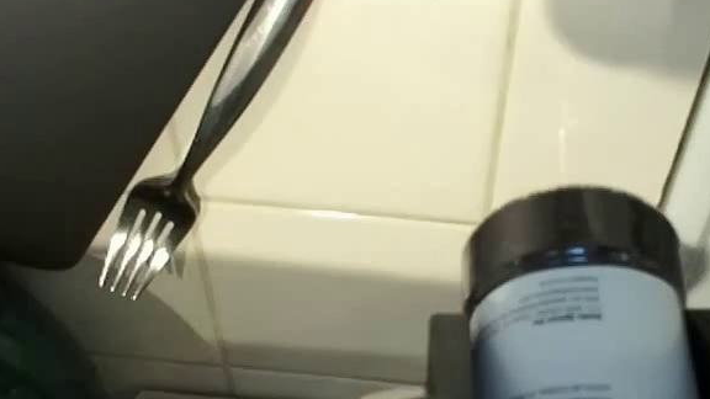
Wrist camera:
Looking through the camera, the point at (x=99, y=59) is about 27 centimetres away.
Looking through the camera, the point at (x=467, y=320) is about 16 centimetres away.
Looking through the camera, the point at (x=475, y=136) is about 30 centimetres away.
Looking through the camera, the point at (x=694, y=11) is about 26 centimetres away.
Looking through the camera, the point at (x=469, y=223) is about 33 centimetres away.
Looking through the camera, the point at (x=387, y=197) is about 33 centimetres away.
